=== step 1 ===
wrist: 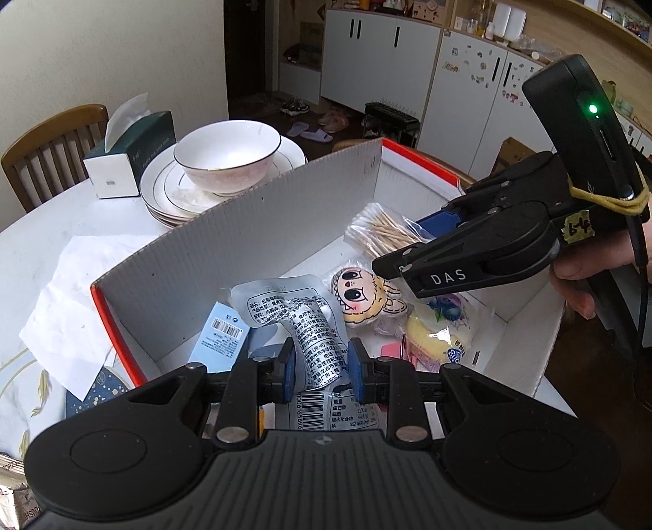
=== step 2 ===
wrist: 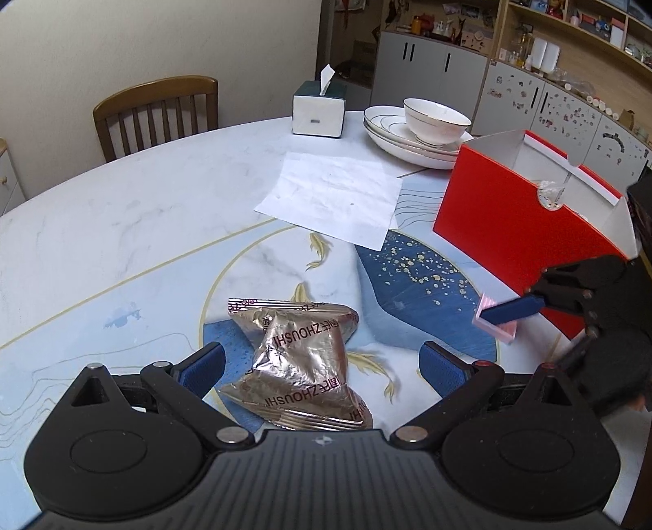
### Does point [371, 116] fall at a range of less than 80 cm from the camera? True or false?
True

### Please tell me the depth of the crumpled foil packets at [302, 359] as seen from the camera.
About 16.6 cm

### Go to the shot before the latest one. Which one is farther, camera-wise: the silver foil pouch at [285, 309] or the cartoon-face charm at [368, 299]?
The cartoon-face charm

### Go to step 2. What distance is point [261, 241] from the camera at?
About 28.5 cm

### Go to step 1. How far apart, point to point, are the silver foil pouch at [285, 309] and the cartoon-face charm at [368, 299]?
About 7.3 cm

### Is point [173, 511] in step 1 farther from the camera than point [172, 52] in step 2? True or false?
False

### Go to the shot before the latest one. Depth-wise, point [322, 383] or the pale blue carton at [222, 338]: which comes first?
Point [322, 383]

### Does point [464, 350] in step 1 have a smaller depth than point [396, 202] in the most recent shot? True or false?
True

